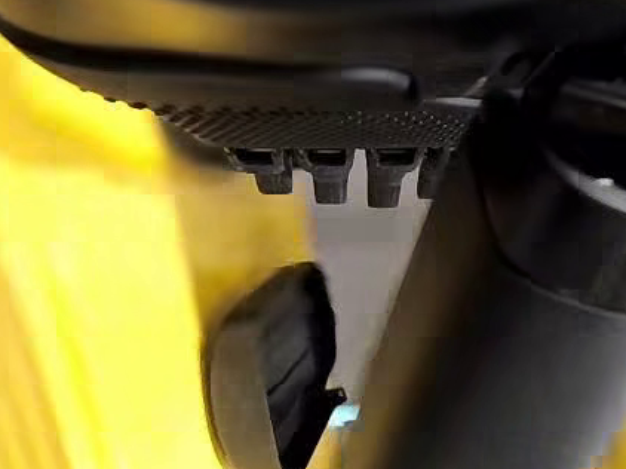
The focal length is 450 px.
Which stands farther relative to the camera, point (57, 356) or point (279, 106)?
point (57, 356)

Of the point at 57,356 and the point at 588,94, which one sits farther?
the point at 57,356

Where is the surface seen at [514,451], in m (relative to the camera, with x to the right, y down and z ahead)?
(0.036, 0.039, 0.077)

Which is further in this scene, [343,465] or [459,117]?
[343,465]

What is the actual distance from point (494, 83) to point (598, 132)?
16 millimetres

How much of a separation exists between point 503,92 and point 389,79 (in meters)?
0.018

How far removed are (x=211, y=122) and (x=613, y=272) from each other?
7.2cm

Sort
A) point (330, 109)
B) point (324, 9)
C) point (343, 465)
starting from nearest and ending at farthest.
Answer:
1. point (324, 9)
2. point (330, 109)
3. point (343, 465)

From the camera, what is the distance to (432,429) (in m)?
0.080

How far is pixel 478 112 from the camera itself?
67 mm

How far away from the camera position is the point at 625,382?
0.067 m

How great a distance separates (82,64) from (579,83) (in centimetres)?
7.0

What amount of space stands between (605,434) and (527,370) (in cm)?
2.0

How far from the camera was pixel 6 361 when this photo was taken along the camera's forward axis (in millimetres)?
117

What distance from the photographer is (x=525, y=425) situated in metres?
0.074

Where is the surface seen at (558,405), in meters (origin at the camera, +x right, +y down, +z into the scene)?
(0.041, 0.028, 0.070)

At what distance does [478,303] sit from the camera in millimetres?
69

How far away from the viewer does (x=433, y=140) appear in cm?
8.6

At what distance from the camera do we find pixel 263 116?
0.080 metres

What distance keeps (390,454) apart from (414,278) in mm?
37

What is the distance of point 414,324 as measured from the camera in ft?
0.257

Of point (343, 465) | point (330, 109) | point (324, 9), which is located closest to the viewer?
point (324, 9)

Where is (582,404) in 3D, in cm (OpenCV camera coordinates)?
(4.4, 2.8, 6.9)
